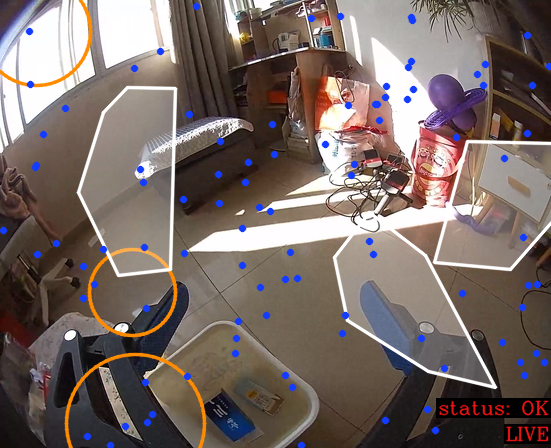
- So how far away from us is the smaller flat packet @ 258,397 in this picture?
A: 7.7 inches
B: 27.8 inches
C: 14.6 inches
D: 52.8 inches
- C
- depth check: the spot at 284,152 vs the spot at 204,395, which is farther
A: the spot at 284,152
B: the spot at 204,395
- A
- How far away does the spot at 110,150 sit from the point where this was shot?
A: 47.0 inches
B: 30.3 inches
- A
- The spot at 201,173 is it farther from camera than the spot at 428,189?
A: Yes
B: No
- A
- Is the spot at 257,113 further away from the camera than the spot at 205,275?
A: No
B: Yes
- B
